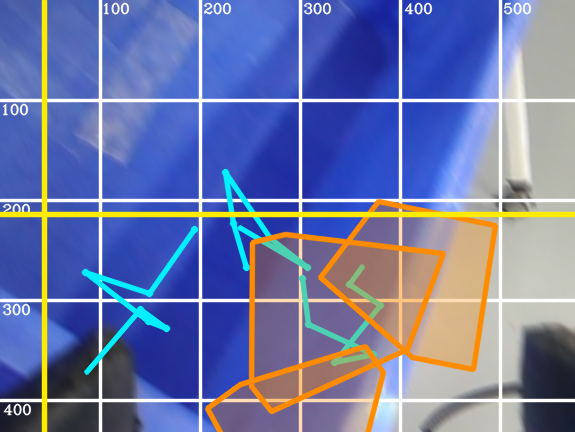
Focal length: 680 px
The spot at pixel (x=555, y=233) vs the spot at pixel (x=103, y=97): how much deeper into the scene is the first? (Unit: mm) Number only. 1212
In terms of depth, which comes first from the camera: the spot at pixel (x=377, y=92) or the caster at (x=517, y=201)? spot at pixel (x=377, y=92)
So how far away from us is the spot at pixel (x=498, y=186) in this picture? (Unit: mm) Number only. 1629
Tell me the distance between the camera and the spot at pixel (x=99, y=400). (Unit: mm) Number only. 101
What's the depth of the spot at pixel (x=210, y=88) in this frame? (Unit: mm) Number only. 461
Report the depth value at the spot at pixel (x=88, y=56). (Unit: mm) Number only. 425
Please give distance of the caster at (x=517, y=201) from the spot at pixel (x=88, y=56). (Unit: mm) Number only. 1337
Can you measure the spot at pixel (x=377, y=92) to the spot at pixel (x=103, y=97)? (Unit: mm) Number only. 204
